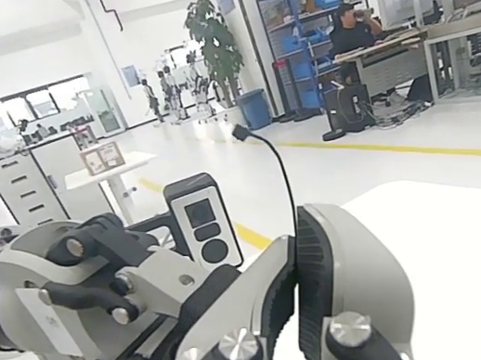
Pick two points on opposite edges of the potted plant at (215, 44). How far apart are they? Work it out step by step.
Real size: about 128.7 cm
Edges: (195, 0), (239, 95)
Size in the image = sqrt((239 - 195)^2 + (95 - 0)^2) = 105 px
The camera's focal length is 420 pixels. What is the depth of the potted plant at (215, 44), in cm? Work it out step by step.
Distance = focal length * real size / size in the image = 420 * 128.7 / 105 = 514.8 cm
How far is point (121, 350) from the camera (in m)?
0.19
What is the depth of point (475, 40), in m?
3.96
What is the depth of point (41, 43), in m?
6.07
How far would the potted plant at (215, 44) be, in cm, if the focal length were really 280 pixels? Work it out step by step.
Distance = focal length * real size / size in the image = 280 * 128.7 / 105 = 343.2 cm
